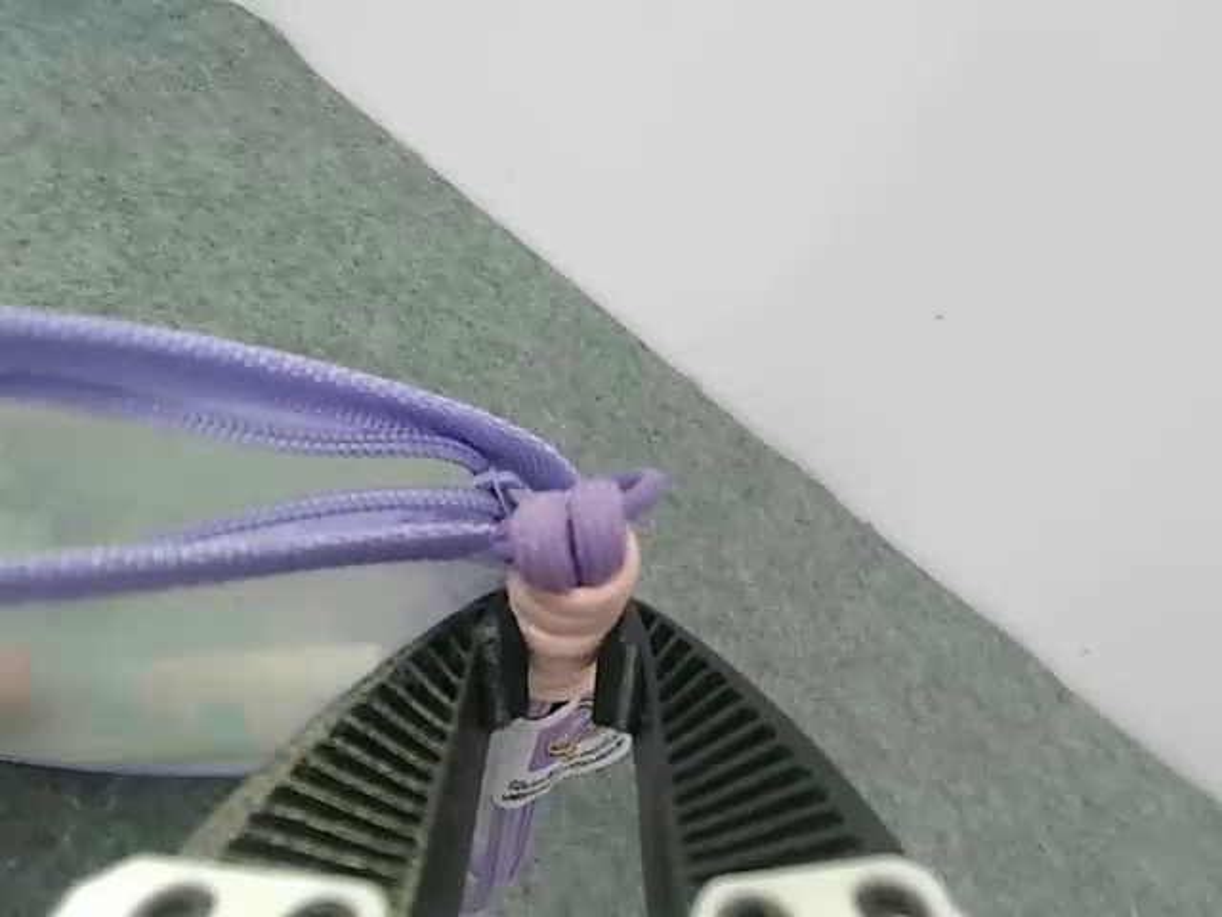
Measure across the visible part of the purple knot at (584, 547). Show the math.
True span ≈ 1.3 cm
Endpoints: (573, 487), (592, 584)
Span in the image = sqrt((592 - 573)^2 + (584 - 487)^2) = 99 px
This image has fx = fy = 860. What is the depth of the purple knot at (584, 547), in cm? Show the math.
Distance from the camera = focal length * true span / span in the image = 860 * 1.3 / 99 = 11.3 cm
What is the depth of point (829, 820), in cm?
8.5
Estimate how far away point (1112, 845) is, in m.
0.496
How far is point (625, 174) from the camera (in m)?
0.486
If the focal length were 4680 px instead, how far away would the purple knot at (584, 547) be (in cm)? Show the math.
Distance from the camera = focal length * true span / span in the image = 4680 * 1.3 / 99 = 61.5 cm
